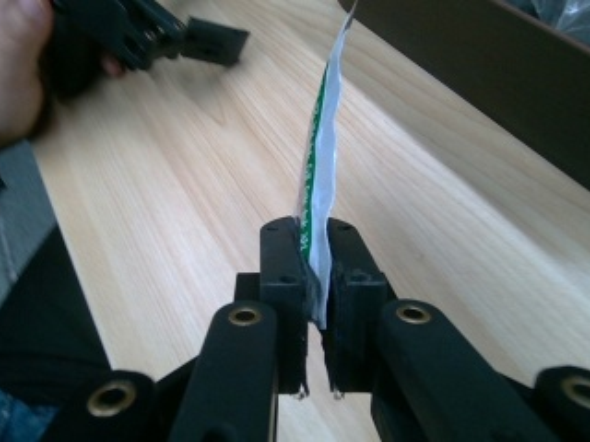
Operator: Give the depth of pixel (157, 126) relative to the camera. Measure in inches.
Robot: 10.3 in
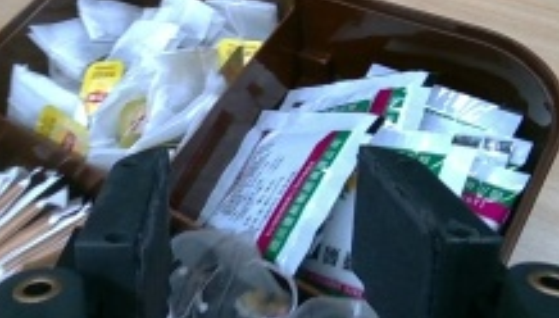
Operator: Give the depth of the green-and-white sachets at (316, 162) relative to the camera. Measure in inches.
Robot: 8.6 in
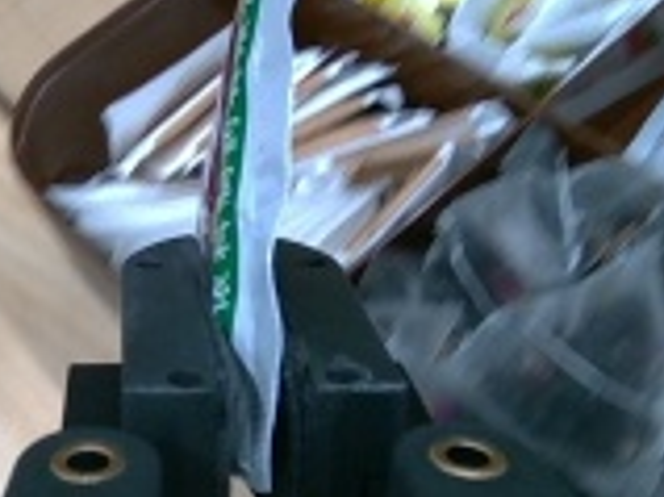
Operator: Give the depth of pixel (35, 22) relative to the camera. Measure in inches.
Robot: 15.6 in
